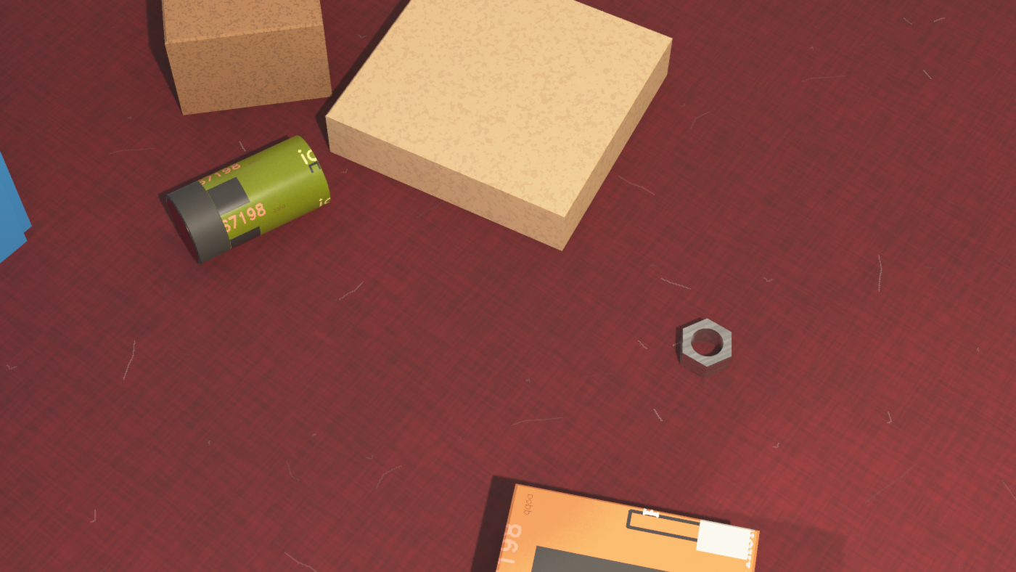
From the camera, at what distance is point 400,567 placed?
0.489 meters

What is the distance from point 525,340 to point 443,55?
0.111 metres

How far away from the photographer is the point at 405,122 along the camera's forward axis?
21.80 inches

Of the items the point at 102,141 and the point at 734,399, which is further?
the point at 102,141

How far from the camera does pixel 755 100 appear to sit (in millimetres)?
589

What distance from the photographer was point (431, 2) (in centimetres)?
58.4

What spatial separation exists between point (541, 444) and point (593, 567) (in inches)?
2.52

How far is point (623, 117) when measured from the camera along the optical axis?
0.556m

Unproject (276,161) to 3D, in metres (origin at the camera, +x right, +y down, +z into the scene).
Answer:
(-0.079, -0.042, 0.539)

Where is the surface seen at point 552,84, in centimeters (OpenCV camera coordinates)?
(1.6, -7.1, 56.4)

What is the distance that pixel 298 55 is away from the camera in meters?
0.565

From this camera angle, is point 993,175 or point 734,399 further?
point 993,175

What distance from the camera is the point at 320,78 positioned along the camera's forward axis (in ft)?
1.894

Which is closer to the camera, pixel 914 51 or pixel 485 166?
pixel 485 166

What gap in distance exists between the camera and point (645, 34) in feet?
1.892

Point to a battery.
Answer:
(248, 199)

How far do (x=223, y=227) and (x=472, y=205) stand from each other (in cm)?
8.7

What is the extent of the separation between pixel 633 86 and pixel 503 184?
6.3 centimetres

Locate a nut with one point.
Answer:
(709,335)
